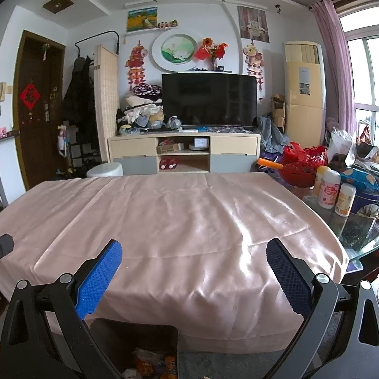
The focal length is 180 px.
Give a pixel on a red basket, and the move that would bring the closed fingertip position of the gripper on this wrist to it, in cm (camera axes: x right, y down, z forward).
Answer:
(301, 172), offset (35.7, -9.6, 37.1)

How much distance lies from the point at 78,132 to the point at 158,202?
208.9cm

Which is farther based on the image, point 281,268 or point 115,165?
point 115,165

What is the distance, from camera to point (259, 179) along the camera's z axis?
2.011 ft

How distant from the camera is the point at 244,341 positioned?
0.817ft

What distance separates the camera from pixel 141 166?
171.7 centimetres

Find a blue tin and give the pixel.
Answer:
[368,201]

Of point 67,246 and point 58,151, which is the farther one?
point 58,151

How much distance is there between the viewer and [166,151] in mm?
1722

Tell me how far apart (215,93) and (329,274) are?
79.38 inches

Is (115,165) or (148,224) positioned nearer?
(148,224)

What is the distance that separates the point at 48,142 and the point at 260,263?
2732mm

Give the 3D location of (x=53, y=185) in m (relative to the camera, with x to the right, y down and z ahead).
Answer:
(-0.602, -0.018, 0.630)

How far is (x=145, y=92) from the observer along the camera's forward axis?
172.6 centimetres

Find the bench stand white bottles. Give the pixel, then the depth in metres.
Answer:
(328, 192), 0.388 metres

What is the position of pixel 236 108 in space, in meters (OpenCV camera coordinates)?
(0.534, -0.932, 1.869)

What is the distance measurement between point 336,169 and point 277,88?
193.5 centimetres

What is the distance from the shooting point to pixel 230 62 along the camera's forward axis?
5.717 ft

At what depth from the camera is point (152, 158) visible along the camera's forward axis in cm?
169.3

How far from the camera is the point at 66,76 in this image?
168.4cm
